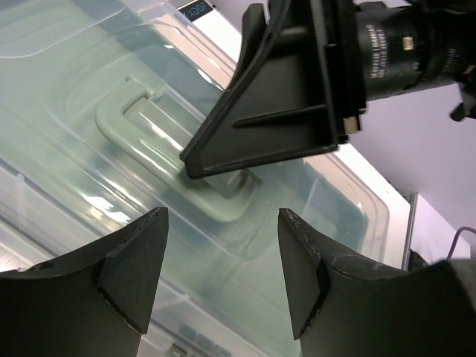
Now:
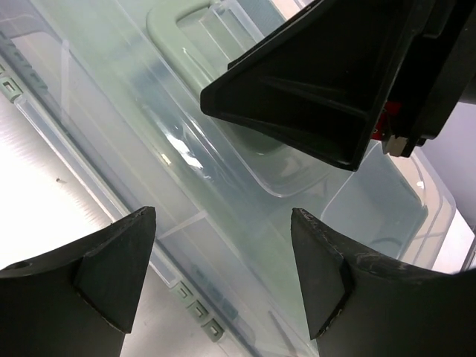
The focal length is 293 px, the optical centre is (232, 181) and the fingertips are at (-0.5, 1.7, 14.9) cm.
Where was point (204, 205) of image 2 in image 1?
[184, 288]
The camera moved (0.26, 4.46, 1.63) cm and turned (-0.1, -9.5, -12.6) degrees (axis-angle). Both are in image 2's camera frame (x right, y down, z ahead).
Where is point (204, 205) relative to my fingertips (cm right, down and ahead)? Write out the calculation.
Same point in image 1: (184, 288)
Lens distortion: small
Corrected for the turn = (184, 288) rotated by (0.1, 9.5, 12.6) degrees = (211, 278)
Disparity in y = 278 − 205 = 73 px
Pixels from centre = 278 − 181 = 97 px
Depth = (focal length × move down − pixels from centre × move ahead) / disparity = (293 × 4.46 − 97 × 1.63) / 73 = (1306.78 − 158.11) / 73 = 1148.67 / 73 = 15.7 cm
Right of the camera = (x − centre x) × depth / focal length = (204 − 232) × 15.7 / 293 = -1.5 cm
Down from the camera = (y − centre y) × depth / focal length = (205 − 181) × 15.7 / 293 = 1.3 cm
Offset = (right, down, depth) − fingertips = (-1.5, 1.3, 15.7) − (-0.5, 1.7, 14.9) = (-1.0, -0.4, 0.8) cm
Between the fingers? maybe
